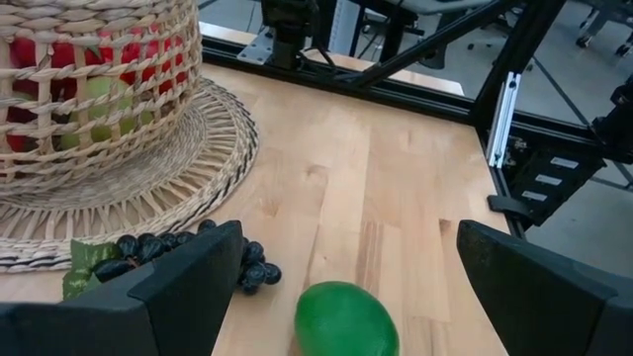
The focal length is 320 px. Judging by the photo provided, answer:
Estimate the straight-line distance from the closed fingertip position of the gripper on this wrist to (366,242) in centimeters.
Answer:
24.0

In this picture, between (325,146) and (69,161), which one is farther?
(325,146)

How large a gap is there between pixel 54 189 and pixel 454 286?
1.351 ft

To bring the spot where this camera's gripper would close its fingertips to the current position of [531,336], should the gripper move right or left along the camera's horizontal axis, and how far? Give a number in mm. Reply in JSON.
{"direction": "right", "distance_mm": 39}

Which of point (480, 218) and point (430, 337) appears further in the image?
point (480, 218)

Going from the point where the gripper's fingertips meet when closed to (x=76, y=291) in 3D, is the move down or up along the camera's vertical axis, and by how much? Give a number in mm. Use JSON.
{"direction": "down", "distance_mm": 56}

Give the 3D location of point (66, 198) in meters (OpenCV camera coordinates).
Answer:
(-0.250, 0.017, 0.314)

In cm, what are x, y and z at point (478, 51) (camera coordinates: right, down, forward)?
(164.5, -133.7, 328.2)

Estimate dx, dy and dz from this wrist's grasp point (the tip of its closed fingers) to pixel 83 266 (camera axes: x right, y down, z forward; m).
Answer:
(-0.179, 0.042, 0.117)

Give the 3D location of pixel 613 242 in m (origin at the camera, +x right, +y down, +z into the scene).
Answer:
(1.521, 0.317, 1.635)

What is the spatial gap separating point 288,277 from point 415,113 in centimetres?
39.3

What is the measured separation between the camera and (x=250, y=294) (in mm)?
277

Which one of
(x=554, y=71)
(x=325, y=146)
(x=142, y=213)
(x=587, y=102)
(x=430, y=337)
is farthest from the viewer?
(x=554, y=71)

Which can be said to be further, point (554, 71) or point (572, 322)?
point (554, 71)

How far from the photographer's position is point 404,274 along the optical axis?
320 mm

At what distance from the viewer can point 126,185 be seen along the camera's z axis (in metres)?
0.34

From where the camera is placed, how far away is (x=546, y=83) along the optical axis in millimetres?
3011

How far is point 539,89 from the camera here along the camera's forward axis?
2863mm

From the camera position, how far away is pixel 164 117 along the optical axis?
12.41 inches

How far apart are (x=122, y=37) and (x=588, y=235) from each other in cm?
213.6

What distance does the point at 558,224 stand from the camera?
1669 mm

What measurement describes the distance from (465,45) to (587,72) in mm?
1327

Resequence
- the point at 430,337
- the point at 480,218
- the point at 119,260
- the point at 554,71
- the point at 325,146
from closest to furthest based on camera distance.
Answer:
the point at 119,260, the point at 430,337, the point at 480,218, the point at 325,146, the point at 554,71

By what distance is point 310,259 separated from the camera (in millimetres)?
315

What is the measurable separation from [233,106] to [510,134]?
1.544 feet

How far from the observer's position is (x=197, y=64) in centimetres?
34.6

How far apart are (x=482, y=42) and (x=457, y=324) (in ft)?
13.25
